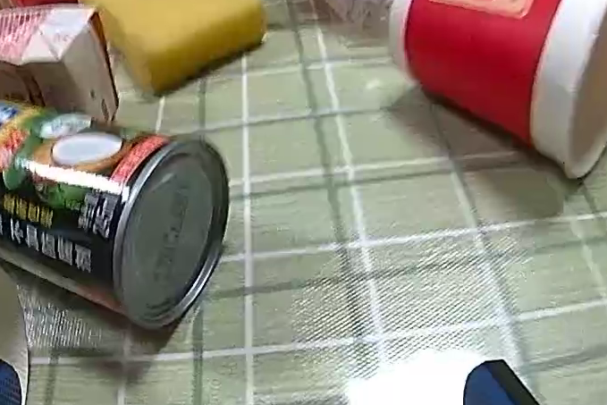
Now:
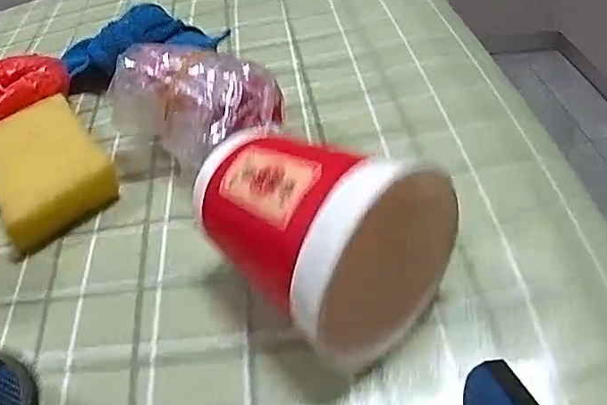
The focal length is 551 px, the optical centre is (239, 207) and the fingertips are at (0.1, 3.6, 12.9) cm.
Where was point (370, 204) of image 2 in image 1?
out of view
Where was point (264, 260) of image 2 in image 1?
[484, 66]
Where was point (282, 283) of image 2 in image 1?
[515, 80]
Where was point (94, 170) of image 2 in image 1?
[243, 7]
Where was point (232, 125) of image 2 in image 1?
out of view
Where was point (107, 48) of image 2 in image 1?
out of view
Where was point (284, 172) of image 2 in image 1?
out of view
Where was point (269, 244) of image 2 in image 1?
[501, 41]
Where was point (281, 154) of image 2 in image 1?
out of view
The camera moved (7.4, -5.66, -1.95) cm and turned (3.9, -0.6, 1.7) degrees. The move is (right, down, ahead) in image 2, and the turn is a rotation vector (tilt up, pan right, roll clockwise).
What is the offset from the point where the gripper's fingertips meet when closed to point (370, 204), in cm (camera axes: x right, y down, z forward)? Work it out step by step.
In image 1: out of view, so can't triangulate
Estimated depth ≈ 15.2 cm
Right of the camera = (x - centre x) * depth / focal length = (370 - 239) * 15.2 / 551 = 3.6 cm
Down from the camera = (y - centre y) * depth / focal length = (204 - 207) * 15.2 / 551 = -0.1 cm
Offset = (right, down, depth) - fingertips = (3.6, -0.1, 15.2) - (0.1, 3.6, 12.9) = (3.5, -3.7, 2.3) cm
Would closing now pinch that exact spot? no
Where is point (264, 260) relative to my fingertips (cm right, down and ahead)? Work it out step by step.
In image 1: (484, 66)
Lens distortion: too large to triangulate
Estimated depth ≈ 17.8 cm
Right of the camera = (x - centre x) * depth / focal length = (264 - 239) * 17.8 / 551 = 0.8 cm
Down from the camera = (y - centre y) * depth / focal length = (260 - 207) * 17.8 / 551 = 1.7 cm
Offset = (right, down, depth) - fingertips = (0.8, 1.7, 17.8) - (0.1, 3.6, 12.9) = (0.7, -1.9, 4.9) cm
Would closing now pinch that exact spot? no
